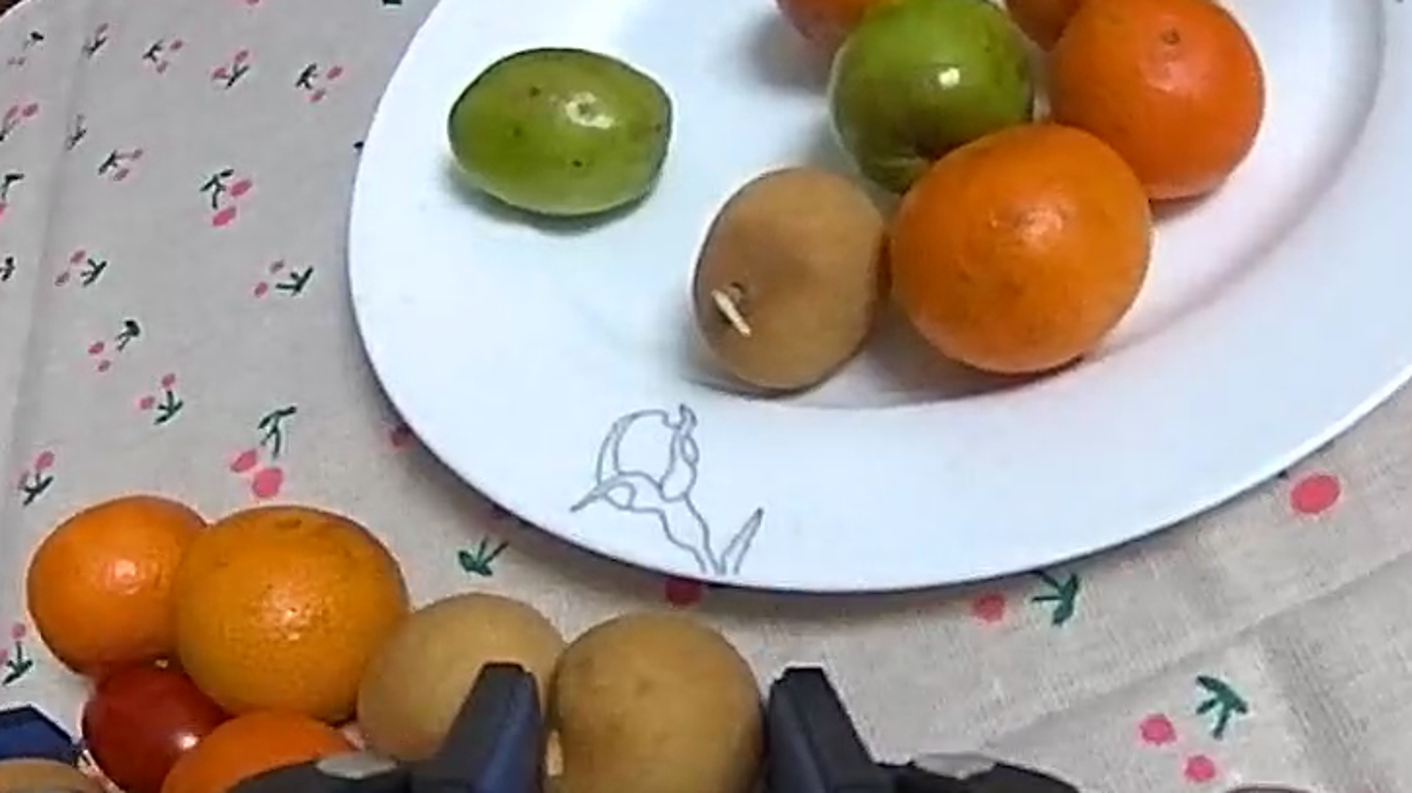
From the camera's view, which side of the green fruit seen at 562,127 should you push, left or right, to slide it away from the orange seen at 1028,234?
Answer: Right.
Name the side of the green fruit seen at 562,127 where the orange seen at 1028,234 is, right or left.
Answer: Right.
